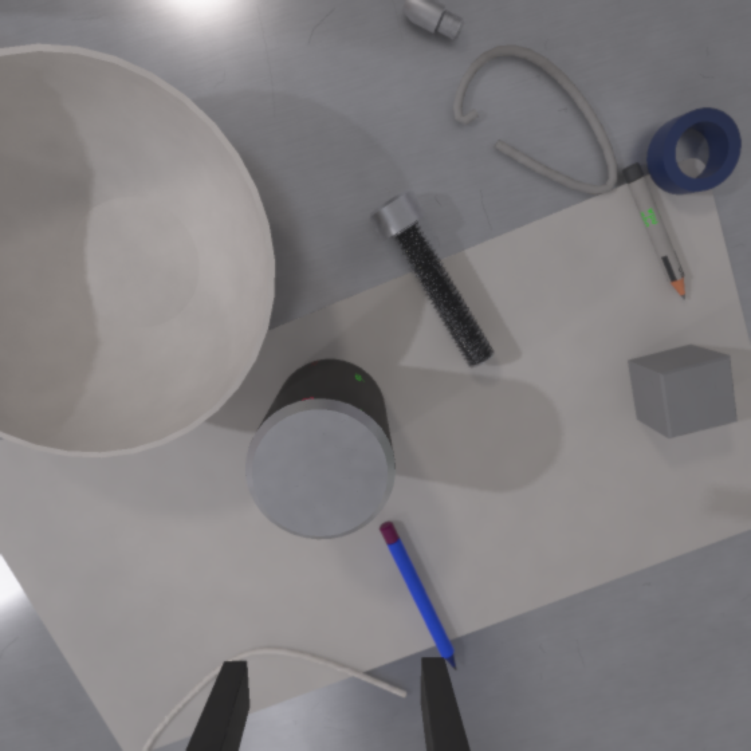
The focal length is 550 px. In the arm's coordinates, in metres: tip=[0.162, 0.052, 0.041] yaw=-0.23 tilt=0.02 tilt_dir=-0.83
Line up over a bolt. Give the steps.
Bolt: at (432, 274)
Going straight down, the gripper lands at: (344, 502)
Error right in the image: about 0.053 m
Error up in the image: about 0.107 m
Image right, in the arm's axes = (cos(yaw), sin(yaw)) = (cos(-0.23), sin(-0.23)) = (0.974, -0.228)
Image up, in the arm's axes = (-sin(yaw), cos(yaw)) = (0.228, 0.974)
Move = error right * image right + error up * image up = 0.053 * (0.974, -0.228) + 0.107 * (0.228, 0.974) = (0.076, 0.092) m
New position = tip + move = (0.162, 0.052) + (0.076, 0.092) = (0.238, 0.144) m
Distance to move = sqrt(0.076^2 + 0.092^2) = 0.119 m
Lined up before moving (within 0.02 m)? 0.119 >= 0.02, so no
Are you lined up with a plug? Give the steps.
Plug: at (433, 16)
Going straight down, the gripper lands at: (344, 502)
Error right in the image: about 0.053 m
Error up in the image: about 0.250 m
Image right, in the arm's axes = (cos(yaw), sin(yaw)) = (cos(-0.23), sin(-0.23)) = (0.974, -0.228)
Image up, in the arm's axes = (-sin(yaw), cos(yaw)) = (0.228, 0.974)
Move = error right * image right + error up * image up = 0.053 * (0.974, -0.228) + 0.250 * (0.228, 0.974) = (0.109, 0.231) m
New position = tip + move = (0.162, 0.052) + (0.109, 0.231) = (0.271, 0.283) m
Distance to move = sqrt(0.109^2 + 0.231^2) = 0.255 m
Lined up (within 0.02 m)? 0.255 >= 0.02, so no
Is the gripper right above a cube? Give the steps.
Cube: at (683, 390)
Going straight down, the gripper lands at: (344, 502)
Error right in the image: about 0.205 m
Error up in the image: about 0.037 m
Image right, in the arm's axes = (cos(yaw), sin(yaw)) = (cos(-0.23), sin(-0.23)) = (0.974, -0.228)
Image up, in the arm's axes = (-sin(yaw), cos(yaw)) = (0.228, 0.974)
Move = error right * image right + error up * image up = 0.205 * (0.974, -0.228) + 0.037 * (0.228, 0.974) = (0.208, -0.011) m
New position = tip + move = (0.162, 0.052) + (0.208, -0.011) = (0.370, 0.041) m
Distance to move = sqrt(0.208^2 + (-0.011)^2) = 0.208 m
Lined up (within 0.02 m)? 0.208 >= 0.02, so no
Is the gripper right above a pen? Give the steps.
Pen: at (417, 592)
Going straight down, the gripper lands at: (344, 502)
Error right in the image: about 0.048 m
Error up in the image: about -0.118 m
Image right, in the arm's axes = (cos(yaw), sin(yaw)) = (cos(-0.23), sin(-0.23)) = (0.974, -0.228)
Image up, in the arm's axes = (-sin(yaw), cos(yaw)) = (0.228, 0.974)
Move = error right * image right + error up * image up = 0.048 * (0.974, -0.228) + (-0.118) * (0.228, 0.974) = (0.020, -0.126) m
New position = tip + move = (0.162, 0.052) + (0.020, -0.126) = (0.182, -0.074) m
Distance to move = sqrt(0.020^2 + (-0.126)^2) = 0.128 m
Lined up (within 0.02 m)? 0.128 >= 0.02, so no
